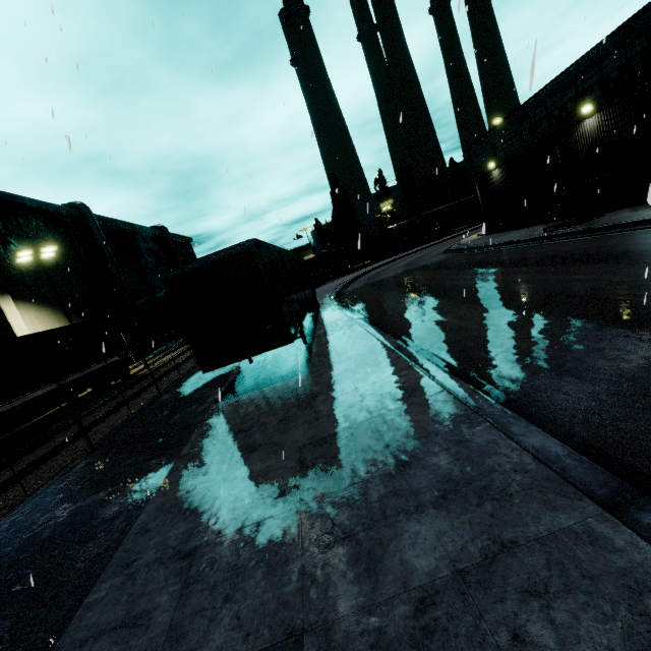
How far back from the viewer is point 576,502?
2.68 metres

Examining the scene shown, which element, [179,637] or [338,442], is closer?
[179,637]

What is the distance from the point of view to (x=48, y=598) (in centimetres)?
439

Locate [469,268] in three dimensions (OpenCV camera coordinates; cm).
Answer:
(784, -313, 1772)

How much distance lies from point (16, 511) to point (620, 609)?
1003 cm

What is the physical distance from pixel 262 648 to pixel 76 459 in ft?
29.6

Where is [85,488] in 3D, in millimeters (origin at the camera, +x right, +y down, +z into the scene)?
(-5114, 3485, 6949)

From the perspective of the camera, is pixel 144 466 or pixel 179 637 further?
pixel 144 466

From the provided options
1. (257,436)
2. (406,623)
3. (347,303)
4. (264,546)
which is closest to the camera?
(406,623)

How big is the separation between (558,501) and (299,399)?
5.01m

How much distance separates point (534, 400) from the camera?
4617 mm

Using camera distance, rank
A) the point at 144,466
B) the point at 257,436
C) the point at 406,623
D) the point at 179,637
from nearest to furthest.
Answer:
the point at 406,623, the point at 179,637, the point at 257,436, the point at 144,466

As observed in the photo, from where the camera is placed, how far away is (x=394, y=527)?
3.06m

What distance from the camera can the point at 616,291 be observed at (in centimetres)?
738

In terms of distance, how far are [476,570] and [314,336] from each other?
429 inches

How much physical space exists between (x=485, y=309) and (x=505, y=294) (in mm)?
1415

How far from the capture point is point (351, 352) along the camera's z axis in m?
9.11

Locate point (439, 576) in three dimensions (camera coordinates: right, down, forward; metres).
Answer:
(0.88, 1.92, 2.49)

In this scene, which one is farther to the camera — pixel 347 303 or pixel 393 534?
pixel 347 303

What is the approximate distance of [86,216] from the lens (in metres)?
31.7

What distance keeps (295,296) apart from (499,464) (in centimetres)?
958

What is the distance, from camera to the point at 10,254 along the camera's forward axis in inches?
950

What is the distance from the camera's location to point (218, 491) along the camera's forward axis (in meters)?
4.69
